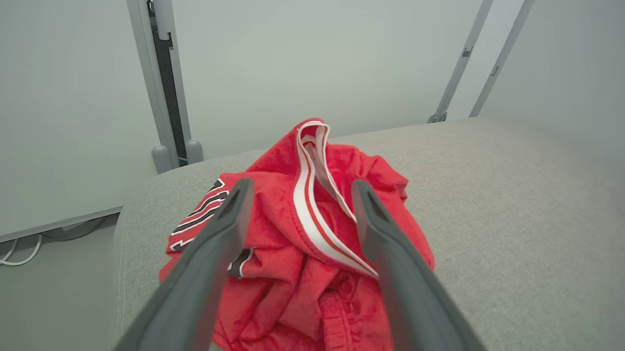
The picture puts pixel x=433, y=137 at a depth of 55.7cm.
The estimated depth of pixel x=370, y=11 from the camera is 66.6cm.
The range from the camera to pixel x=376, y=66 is 78.9cm.
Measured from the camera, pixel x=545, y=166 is 48.8cm away.
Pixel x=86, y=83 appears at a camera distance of 46.2cm.
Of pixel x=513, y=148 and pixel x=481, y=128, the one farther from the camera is pixel x=481, y=128.
